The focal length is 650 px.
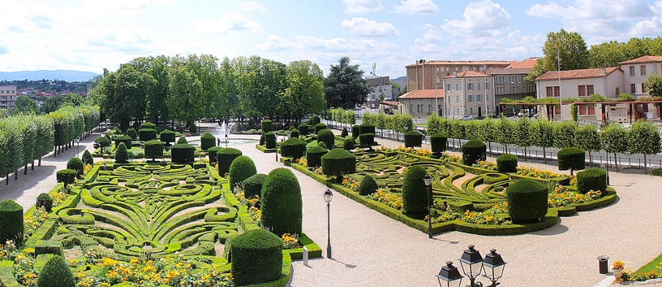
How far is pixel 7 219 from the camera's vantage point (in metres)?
21.1

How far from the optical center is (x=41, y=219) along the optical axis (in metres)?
25.0

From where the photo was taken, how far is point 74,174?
113ft

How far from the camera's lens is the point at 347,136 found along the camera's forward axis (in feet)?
215

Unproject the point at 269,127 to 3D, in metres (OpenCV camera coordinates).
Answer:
(-6.67, -1.76, 70.92)

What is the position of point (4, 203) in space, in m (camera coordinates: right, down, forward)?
(-10.82, 1.99, 21.49)

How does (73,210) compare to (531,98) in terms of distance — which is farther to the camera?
(531,98)

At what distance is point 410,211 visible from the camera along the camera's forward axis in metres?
25.9

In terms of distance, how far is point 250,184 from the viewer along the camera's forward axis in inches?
1139

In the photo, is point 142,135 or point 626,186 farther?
point 142,135

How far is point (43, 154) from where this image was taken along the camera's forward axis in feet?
147

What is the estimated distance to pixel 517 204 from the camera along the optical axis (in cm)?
2429

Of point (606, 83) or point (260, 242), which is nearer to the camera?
point (260, 242)

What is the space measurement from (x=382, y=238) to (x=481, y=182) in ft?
43.4

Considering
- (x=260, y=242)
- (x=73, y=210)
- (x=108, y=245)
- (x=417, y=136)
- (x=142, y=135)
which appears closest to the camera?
(x=260, y=242)

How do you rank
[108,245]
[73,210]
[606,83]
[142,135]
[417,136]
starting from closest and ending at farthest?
[108,245]
[73,210]
[417,136]
[142,135]
[606,83]

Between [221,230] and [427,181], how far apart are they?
7586 mm

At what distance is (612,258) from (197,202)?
17.5 m

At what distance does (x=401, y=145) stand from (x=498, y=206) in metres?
31.8

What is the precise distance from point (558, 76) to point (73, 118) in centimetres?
5410

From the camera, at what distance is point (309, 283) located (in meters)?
18.2

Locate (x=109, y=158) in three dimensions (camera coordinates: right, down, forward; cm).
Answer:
(-1705, 119, 5014)

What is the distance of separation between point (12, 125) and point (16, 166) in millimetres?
2747
